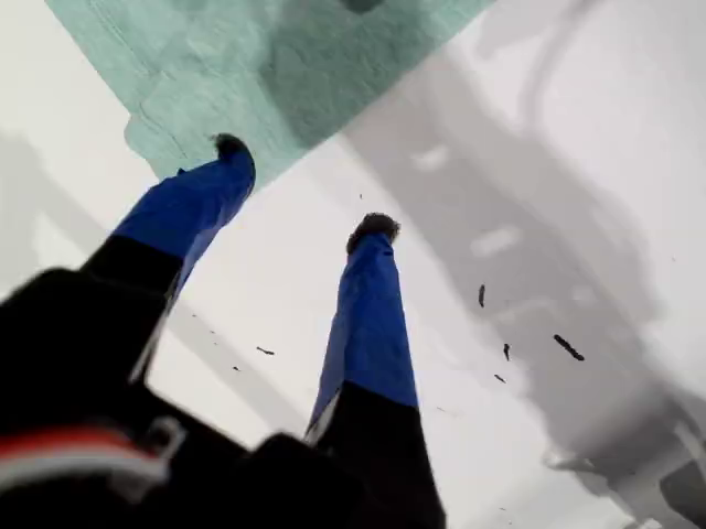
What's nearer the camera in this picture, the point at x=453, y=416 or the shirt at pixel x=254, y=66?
the shirt at pixel x=254, y=66
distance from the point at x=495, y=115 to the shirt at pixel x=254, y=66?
about 3.3 in
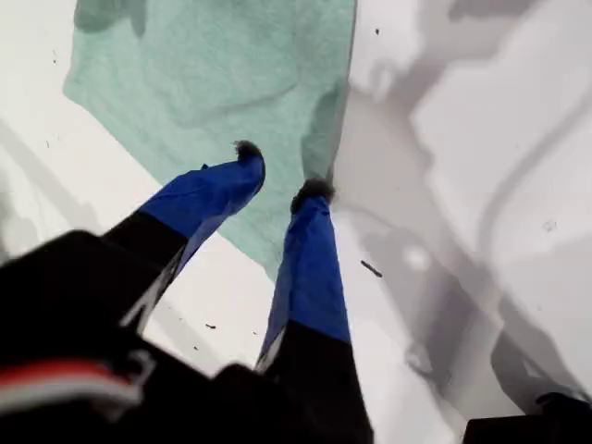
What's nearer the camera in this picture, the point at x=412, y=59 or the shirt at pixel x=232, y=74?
the point at x=412, y=59
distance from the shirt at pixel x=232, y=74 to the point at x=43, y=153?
about 9.1 in
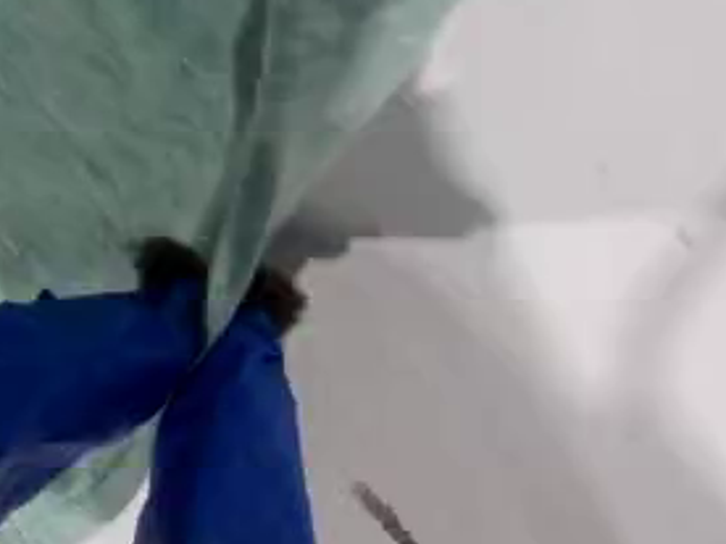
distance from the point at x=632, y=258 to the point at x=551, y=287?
about 0.4 in
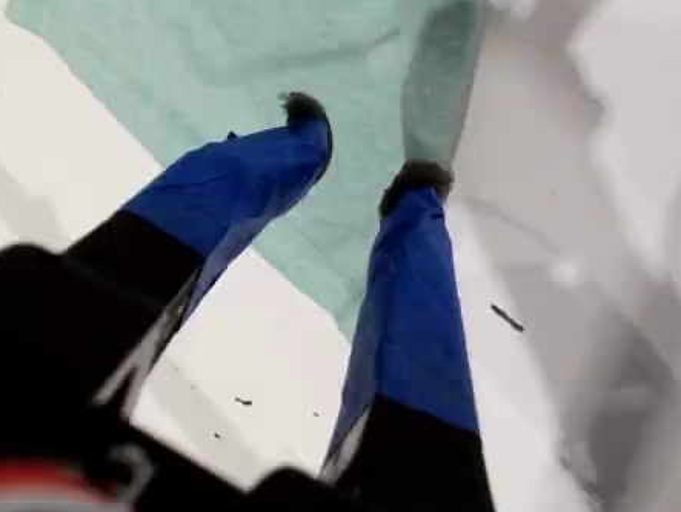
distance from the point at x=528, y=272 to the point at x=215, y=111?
about 6.2 in
